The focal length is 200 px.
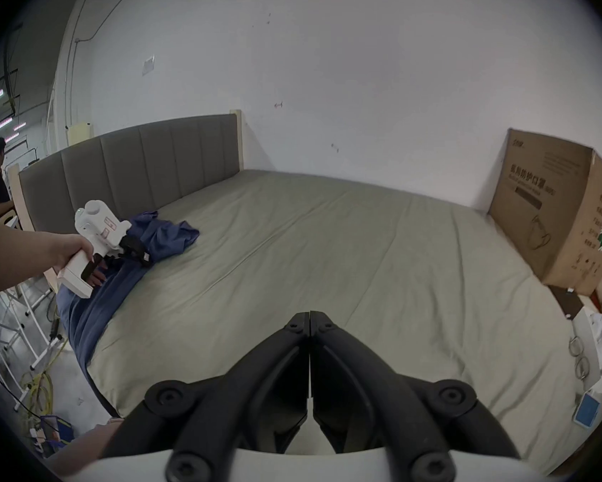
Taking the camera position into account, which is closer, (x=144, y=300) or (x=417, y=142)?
(x=144, y=300)

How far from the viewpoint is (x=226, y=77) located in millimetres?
930

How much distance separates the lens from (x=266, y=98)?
0.943m

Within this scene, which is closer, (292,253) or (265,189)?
(292,253)

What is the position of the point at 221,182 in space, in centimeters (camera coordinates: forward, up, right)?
(98.6, 30.5, -42.0)

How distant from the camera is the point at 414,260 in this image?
0.468 m

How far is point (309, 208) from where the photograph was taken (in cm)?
70.3

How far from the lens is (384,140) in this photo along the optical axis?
866 mm

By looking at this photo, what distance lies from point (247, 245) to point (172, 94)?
1562 mm

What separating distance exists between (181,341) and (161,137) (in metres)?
0.766

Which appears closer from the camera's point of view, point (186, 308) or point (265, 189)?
point (186, 308)

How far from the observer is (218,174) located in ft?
3.289

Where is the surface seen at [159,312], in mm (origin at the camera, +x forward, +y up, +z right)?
(323, -143, -281)

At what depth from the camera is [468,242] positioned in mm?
539

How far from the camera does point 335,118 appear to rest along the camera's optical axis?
89.3 cm

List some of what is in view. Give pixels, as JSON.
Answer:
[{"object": "cardboard box", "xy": [558, 212]}]

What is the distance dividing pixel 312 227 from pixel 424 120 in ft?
2.564

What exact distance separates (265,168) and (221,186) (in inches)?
13.98
